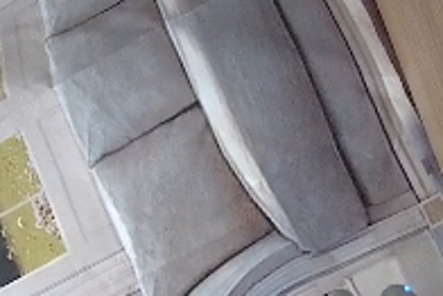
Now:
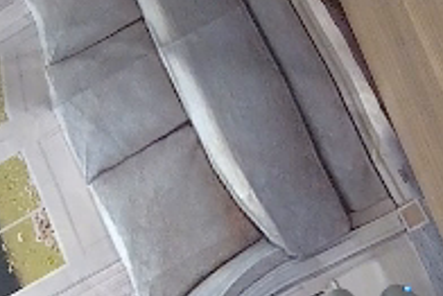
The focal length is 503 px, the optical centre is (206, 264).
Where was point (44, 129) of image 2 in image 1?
[44, 108]
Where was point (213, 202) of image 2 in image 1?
[222, 190]
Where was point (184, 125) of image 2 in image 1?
[192, 106]
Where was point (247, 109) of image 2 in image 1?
[260, 90]
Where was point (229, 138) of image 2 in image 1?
[240, 122]
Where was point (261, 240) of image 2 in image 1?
[272, 233]
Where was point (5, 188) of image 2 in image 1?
[4, 170]
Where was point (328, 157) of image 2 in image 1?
[346, 144]
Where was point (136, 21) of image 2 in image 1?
out of view
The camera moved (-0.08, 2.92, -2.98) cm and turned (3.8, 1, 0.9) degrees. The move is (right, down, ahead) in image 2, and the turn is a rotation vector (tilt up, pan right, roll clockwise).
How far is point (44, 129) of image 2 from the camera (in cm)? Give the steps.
In image 1: (44, 108)
Lens distortion: small, but non-square pixels can throw off triangulation
Depth by eye ≈ 65.4 cm
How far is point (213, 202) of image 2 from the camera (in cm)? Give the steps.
In image 1: (222, 190)
Lens distortion: small, but non-square pixels can throw off triangulation
Depth by eye ≈ 61.1 cm
